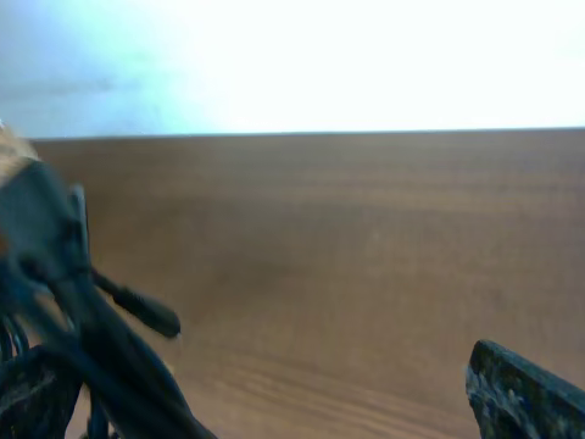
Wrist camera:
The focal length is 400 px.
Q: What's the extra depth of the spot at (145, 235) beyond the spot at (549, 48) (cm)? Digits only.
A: 16.4
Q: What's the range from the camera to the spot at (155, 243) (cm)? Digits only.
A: 61.2
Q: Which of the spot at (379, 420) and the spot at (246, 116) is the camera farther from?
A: spot at (246, 116)
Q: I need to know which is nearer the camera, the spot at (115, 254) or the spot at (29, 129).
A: spot at (115, 254)
